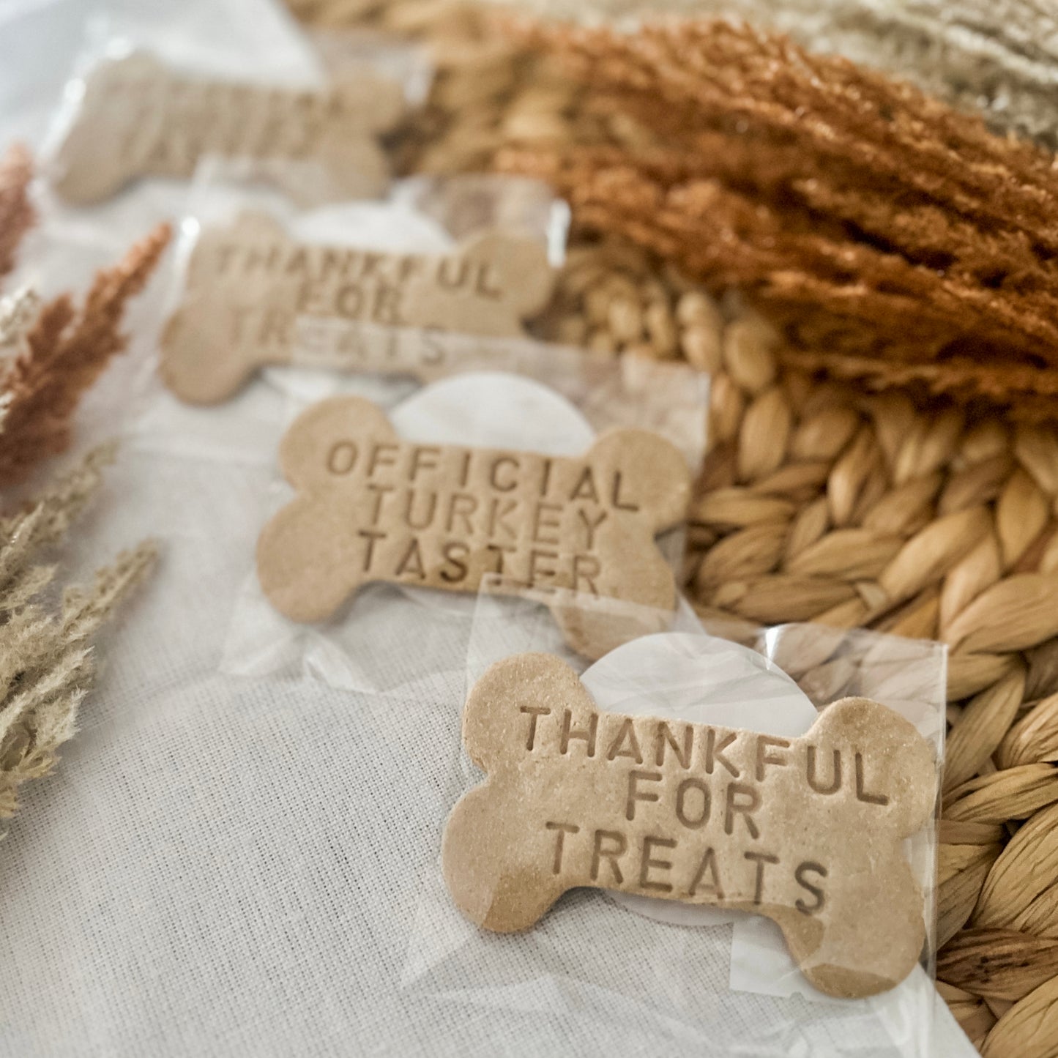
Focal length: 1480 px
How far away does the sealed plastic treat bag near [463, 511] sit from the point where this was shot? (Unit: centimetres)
Approximately 31.9 centimeters.
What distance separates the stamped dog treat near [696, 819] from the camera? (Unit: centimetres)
Approximately 27.8 centimeters.
